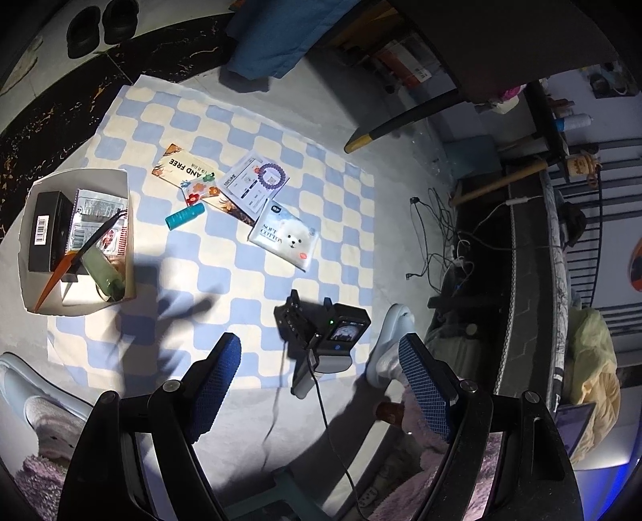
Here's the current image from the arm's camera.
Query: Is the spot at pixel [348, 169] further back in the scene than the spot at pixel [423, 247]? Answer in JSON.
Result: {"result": false}
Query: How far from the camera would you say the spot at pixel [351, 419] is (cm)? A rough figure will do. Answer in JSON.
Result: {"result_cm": 55}
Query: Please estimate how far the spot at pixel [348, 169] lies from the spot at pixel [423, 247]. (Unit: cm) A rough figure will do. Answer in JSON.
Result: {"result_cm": 38}
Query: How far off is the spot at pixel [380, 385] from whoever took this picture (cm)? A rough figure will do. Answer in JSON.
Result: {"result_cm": 60}
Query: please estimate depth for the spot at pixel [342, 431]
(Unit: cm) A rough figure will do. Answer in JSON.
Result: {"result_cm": 53}
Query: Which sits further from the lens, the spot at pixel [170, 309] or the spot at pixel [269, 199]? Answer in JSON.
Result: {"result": "spot at pixel [269, 199]"}
